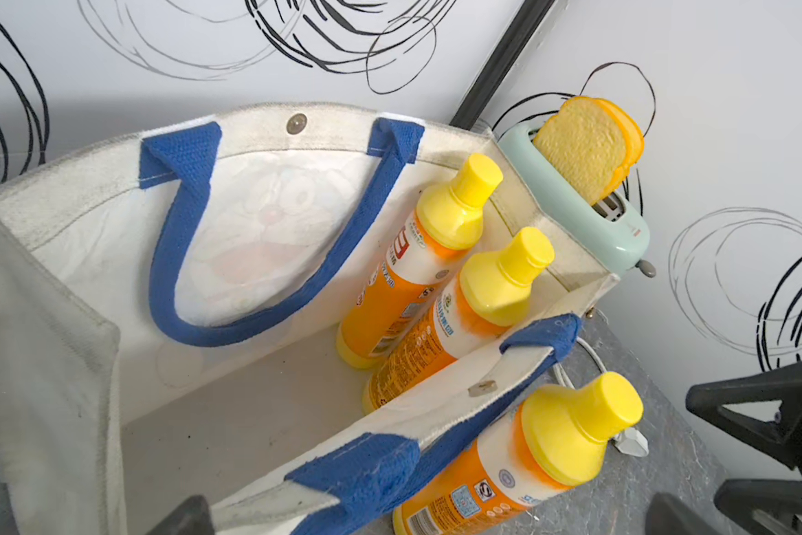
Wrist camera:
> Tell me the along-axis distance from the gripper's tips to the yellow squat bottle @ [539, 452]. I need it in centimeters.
Approximately 12.2 cm
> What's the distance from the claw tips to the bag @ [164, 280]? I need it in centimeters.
Approximately 21.6 cm
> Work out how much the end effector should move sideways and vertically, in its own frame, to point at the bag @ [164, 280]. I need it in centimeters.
Left by 14.4 cm; down by 4.0 cm
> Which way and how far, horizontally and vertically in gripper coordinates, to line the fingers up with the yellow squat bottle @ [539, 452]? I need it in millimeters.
Right by 63 mm; down by 125 mm
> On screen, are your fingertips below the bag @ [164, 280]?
Yes
